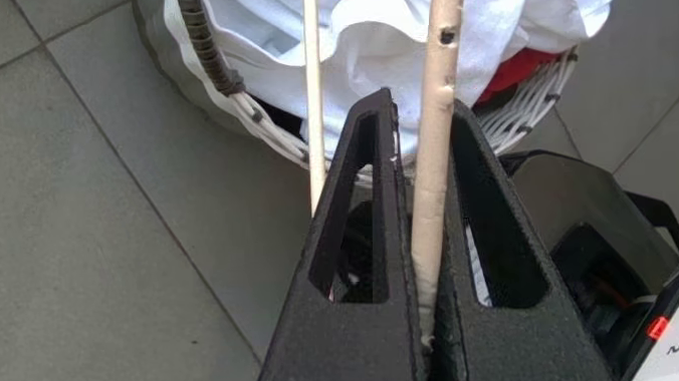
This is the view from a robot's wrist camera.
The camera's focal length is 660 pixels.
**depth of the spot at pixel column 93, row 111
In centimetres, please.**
The spot at pixel column 93, row 111 sits about 65.8 cm away.

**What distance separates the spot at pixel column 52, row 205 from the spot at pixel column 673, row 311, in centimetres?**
Somewhere around 55.4 cm.

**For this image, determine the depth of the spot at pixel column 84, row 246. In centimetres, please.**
The depth is 65.4 cm.

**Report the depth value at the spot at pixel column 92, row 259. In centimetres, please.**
I'd estimate 65.8 cm.

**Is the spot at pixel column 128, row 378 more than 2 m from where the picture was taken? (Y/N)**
N.

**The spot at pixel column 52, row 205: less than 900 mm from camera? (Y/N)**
Y.

